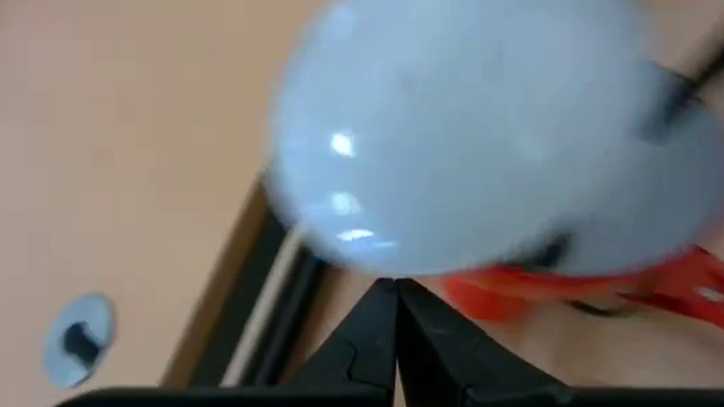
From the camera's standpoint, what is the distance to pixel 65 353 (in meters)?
0.339

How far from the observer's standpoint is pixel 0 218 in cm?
44.5

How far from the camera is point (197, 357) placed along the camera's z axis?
313 millimetres

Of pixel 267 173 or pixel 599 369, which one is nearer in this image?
pixel 599 369

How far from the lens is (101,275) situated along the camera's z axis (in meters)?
0.361

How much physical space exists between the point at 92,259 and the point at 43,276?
0.058 metres

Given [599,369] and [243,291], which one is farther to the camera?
[243,291]

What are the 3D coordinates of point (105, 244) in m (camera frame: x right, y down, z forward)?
(-0.223, 0.036, 0.373)

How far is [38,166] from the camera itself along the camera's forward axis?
45.9cm

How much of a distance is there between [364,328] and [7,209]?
52.6cm

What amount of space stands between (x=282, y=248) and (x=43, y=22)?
0.540 metres

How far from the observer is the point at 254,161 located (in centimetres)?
35.1

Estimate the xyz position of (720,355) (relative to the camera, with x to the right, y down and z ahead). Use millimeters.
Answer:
(175, 74, 210)

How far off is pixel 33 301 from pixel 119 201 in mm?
117

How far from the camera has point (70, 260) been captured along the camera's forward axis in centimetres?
38.1

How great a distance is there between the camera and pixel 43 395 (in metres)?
0.331

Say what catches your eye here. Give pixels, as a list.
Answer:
- bulb (487, 124)

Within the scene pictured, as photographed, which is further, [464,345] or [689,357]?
[689,357]
